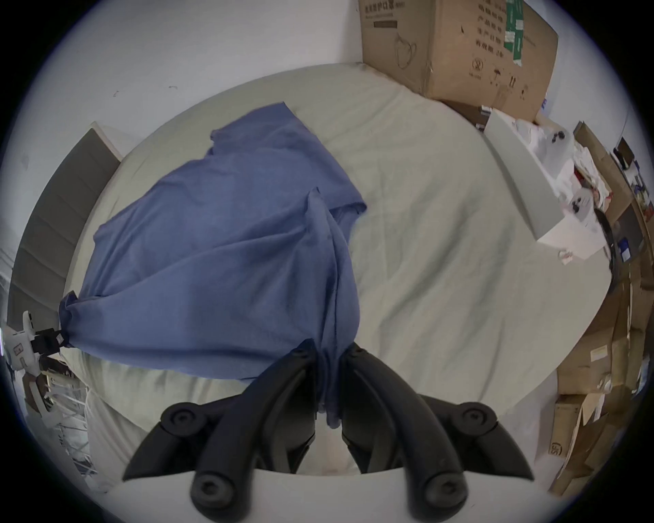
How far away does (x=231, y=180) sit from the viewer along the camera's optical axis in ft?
0.668

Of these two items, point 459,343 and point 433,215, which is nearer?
point 459,343

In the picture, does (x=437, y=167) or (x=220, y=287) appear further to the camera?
(x=437, y=167)

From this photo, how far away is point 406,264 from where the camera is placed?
17.2cm

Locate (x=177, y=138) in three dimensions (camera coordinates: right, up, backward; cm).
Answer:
(-45.5, 37.5, -39.2)

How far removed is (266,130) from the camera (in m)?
0.234

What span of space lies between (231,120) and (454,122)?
50.7 centimetres

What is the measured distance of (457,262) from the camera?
0.167 m

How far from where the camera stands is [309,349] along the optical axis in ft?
0.305

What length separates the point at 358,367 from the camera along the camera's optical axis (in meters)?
0.074

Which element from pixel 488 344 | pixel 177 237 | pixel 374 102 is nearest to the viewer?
pixel 488 344

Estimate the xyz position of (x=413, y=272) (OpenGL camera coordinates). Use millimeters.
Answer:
(80, -10, -169)

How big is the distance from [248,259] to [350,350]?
5.10 inches

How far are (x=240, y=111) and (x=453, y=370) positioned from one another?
2.110 ft

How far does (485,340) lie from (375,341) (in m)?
0.114

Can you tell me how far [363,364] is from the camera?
0.249ft

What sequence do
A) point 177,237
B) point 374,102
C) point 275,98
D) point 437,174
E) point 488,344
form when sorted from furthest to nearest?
point 275,98
point 374,102
point 437,174
point 177,237
point 488,344

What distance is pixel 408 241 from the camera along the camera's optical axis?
0.181 m

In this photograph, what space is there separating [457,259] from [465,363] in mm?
102

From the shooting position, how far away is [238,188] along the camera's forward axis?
20.0 centimetres

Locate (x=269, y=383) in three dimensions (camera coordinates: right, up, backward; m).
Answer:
(-0.022, -0.048, -0.064)

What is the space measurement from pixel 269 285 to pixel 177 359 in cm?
12.9

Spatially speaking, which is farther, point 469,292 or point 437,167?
point 437,167
